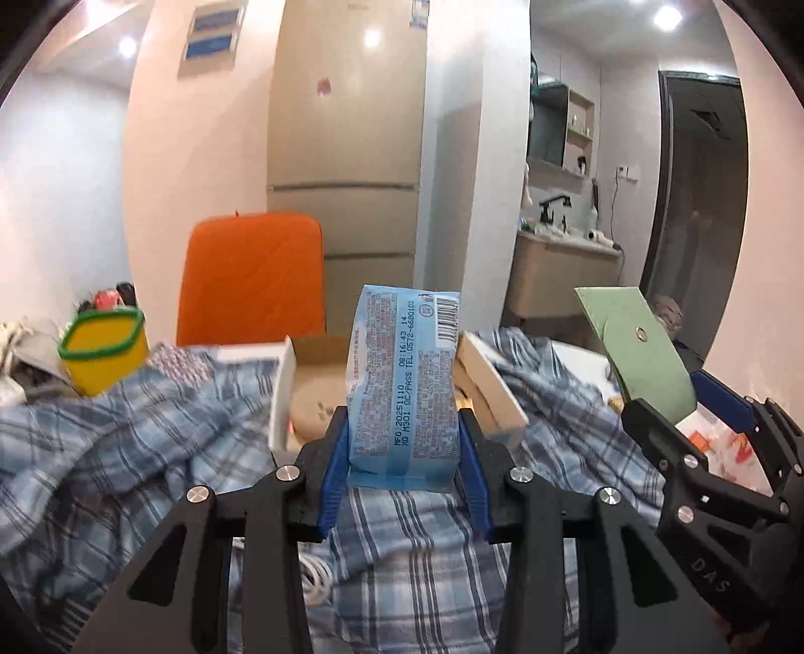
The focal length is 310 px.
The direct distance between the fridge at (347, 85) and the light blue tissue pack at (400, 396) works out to 1.054 metres.
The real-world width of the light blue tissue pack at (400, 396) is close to 0.040 metres.
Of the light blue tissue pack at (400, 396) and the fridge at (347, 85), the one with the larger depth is the fridge.
